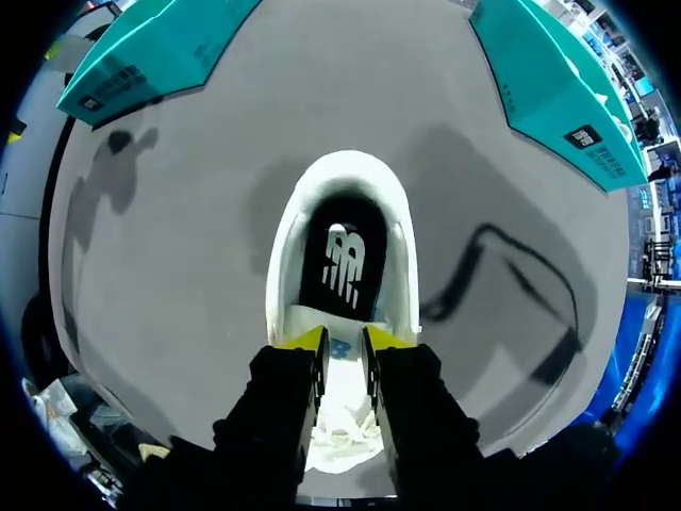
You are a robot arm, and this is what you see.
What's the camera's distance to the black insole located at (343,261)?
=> 0.158m
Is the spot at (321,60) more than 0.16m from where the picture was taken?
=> Yes
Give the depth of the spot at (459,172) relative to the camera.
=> 0.207m
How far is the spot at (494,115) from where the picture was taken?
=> 0.211m
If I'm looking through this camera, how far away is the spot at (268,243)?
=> 0.200m
